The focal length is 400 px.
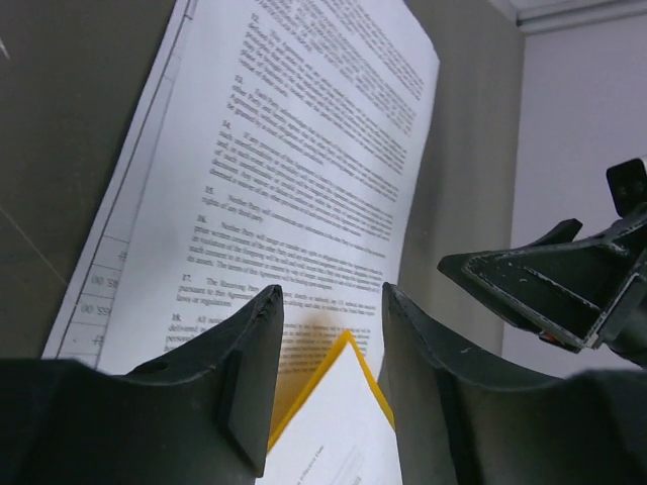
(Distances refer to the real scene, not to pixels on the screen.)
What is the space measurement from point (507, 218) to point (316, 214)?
42.4 centimetres

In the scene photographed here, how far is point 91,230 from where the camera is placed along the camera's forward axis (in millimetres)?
132

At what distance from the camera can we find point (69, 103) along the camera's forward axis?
4.82 inches

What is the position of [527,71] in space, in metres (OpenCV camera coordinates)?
(0.300, -0.260, 0.590)

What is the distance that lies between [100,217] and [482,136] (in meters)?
0.407

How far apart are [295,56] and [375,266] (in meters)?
0.146

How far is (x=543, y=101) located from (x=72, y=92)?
0.635 meters

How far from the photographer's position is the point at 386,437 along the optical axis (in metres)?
0.311

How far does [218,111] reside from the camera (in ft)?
0.543

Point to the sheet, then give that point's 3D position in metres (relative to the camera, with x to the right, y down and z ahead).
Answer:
(302, 153), at (-0.014, -0.048, 0.208)

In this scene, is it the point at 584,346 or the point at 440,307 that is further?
the point at 440,307

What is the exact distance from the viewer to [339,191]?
0.776 ft

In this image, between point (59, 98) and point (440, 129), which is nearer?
point (59, 98)

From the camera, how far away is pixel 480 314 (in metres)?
0.500

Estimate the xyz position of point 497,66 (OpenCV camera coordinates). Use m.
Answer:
(0.198, -0.207, 0.458)

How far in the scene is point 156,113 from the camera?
0.474 ft

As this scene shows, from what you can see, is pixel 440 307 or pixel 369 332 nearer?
pixel 369 332

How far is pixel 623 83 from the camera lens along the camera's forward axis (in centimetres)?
52.7
